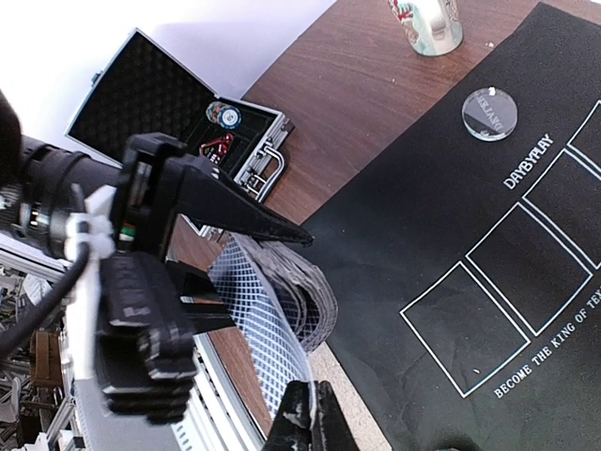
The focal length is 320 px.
the surface at (191, 146) depth estimate: 21.4 in
camera range to the surface at (76, 422): 20.8 in
the surface at (216, 362) camera range: 14.5 in
the surface at (423, 36)/the surface at (298, 393) farther from lens: The surface at (423, 36)
camera depth of the surface at (547, 41): 10.1 in
the surface at (404, 135) range from camera: 13.1 in
